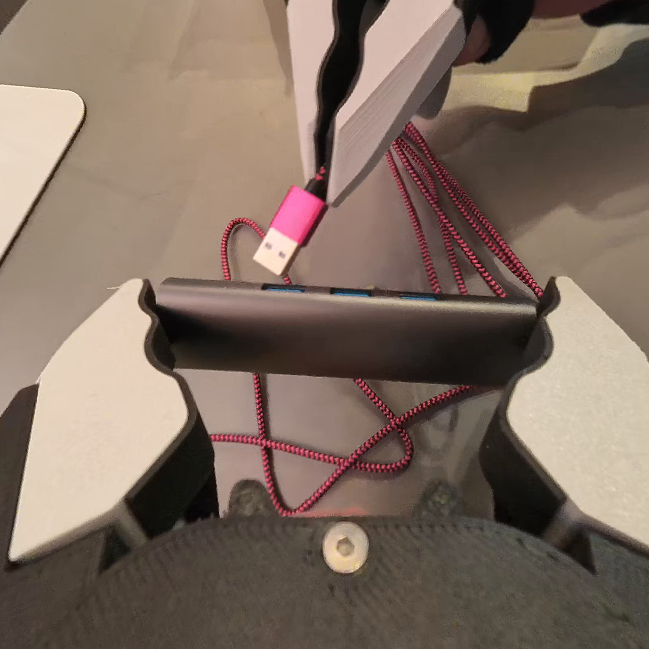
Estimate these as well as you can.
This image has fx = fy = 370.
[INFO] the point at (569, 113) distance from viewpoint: 8 inches
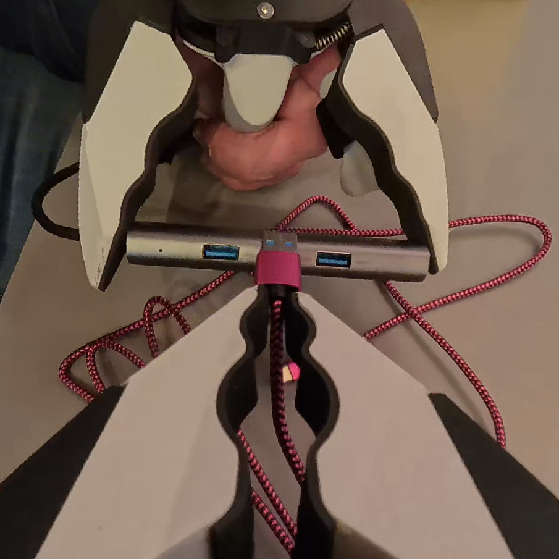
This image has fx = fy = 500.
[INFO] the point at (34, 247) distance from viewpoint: 11 inches
